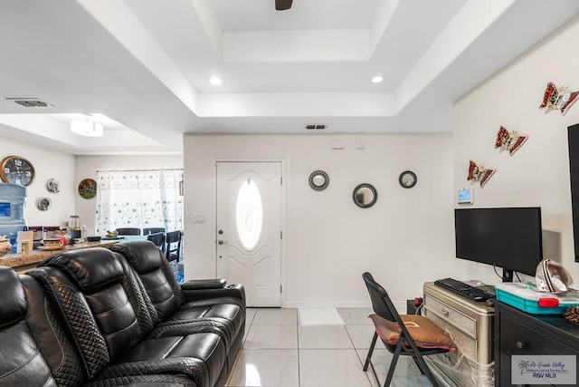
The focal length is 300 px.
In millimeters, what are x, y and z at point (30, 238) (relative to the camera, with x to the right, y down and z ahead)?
(-2473, 432, 2818)

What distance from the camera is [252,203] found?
4148 mm

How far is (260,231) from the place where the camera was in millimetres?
4145

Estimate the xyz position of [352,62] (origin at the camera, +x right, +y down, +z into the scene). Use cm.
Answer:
(58, -120, 273)

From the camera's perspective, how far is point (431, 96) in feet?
9.30

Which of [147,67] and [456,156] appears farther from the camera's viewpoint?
[456,156]

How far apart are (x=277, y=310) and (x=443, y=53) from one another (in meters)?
3.45

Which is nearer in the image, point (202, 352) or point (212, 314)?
point (202, 352)

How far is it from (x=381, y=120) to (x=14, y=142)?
588 cm

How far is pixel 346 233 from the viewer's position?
4.13m

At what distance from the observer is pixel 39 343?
1.41 meters

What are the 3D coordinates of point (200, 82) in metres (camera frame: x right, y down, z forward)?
(-0.95, -1.18, 3.14)

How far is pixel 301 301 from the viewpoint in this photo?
4.10 metres

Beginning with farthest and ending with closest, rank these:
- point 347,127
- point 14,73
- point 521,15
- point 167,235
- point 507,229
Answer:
point 167,235
point 347,127
point 14,73
point 507,229
point 521,15

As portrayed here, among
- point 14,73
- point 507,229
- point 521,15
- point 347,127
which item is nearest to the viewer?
point 521,15

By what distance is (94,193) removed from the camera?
6312 millimetres

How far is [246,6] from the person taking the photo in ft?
7.64

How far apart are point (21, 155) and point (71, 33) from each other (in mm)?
4668

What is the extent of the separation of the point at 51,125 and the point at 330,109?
15.7ft

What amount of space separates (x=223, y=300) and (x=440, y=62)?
2.79 m

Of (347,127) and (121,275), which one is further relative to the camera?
(347,127)

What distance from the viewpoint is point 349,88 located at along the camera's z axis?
3.35 metres

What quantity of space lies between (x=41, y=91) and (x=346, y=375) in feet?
12.0
